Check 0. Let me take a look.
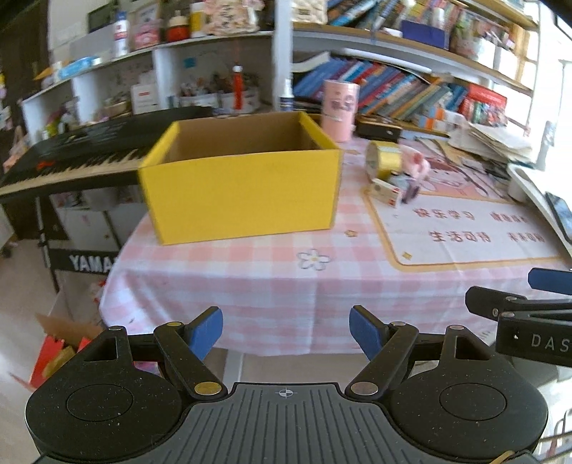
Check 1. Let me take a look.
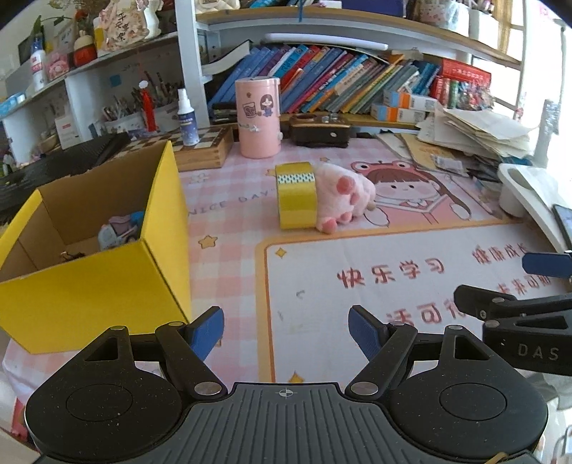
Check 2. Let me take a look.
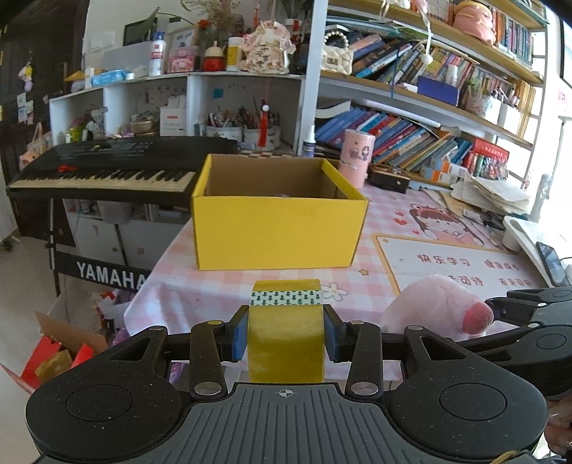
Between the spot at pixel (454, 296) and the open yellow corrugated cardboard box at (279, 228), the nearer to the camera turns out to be the spot at pixel (454, 296).
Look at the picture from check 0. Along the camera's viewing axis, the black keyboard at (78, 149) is 0.611m out.
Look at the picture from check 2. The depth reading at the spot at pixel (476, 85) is 0.634m.
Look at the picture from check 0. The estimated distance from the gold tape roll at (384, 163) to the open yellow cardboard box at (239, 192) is 0.269m.
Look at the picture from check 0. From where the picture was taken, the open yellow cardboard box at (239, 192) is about 0.302m away.
